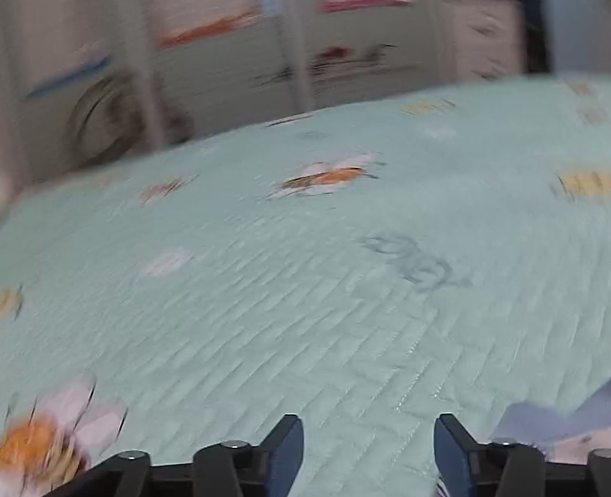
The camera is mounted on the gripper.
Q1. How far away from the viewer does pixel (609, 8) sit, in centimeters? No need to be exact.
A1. It's 198cm away.

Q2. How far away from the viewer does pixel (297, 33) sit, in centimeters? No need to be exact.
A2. It's 195cm away.

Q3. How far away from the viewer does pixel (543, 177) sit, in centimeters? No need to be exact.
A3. It's 50cm away.

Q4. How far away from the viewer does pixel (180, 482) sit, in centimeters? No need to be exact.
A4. It's 9cm away.

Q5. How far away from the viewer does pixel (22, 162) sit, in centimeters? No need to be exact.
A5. It's 194cm away.

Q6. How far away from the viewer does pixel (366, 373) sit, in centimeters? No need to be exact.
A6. It's 26cm away.

